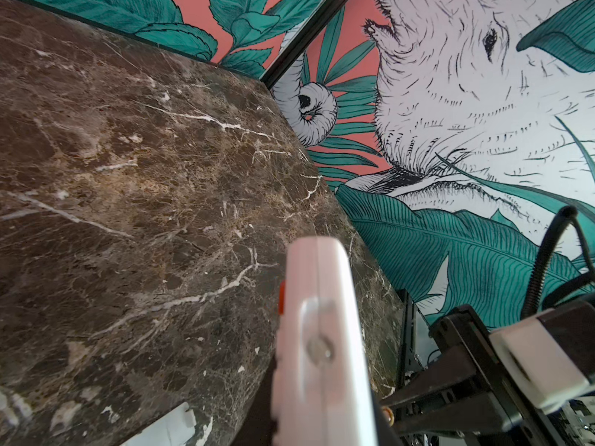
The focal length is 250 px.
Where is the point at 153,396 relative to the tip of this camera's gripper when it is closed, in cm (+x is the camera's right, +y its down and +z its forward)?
(-12.1, 8.3, 11.9)

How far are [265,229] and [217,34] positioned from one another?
0.418m

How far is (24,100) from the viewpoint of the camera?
0.806 ft

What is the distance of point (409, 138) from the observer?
639 mm

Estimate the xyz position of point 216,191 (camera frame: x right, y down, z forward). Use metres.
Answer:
(-0.117, -0.044, 0.371)

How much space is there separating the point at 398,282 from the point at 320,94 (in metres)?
0.576

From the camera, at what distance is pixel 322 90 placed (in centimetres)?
70.7

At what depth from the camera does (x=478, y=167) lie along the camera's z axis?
1.924ft

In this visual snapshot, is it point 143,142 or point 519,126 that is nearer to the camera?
point 143,142

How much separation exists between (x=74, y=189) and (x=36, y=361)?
0.134m

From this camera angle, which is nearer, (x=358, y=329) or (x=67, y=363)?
(x=358, y=329)

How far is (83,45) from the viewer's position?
1.052ft

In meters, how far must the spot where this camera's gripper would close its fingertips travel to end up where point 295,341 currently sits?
0.037

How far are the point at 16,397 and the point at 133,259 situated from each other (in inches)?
4.25

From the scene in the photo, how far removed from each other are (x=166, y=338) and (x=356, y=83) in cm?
67.9

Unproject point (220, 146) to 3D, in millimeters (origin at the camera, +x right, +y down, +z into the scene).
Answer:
(-127, -121, 426)

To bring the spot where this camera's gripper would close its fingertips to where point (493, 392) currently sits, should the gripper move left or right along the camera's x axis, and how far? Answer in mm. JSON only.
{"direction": "right", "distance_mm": 129}

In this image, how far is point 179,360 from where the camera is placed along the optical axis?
0.785 feet

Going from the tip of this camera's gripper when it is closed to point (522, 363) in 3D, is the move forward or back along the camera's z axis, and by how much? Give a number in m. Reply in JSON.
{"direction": "forward", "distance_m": 0.027}

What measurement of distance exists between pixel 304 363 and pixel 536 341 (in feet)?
0.453

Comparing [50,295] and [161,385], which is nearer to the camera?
[50,295]

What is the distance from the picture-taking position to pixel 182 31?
477mm

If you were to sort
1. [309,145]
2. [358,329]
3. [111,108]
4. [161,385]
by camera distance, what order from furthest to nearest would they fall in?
[309,145] → [111,108] → [161,385] → [358,329]

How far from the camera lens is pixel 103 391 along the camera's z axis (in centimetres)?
19.6

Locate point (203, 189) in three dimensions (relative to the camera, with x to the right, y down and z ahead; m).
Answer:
(-0.129, -0.044, 0.356)

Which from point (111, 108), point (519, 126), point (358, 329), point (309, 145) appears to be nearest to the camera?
point (358, 329)

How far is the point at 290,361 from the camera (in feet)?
0.205
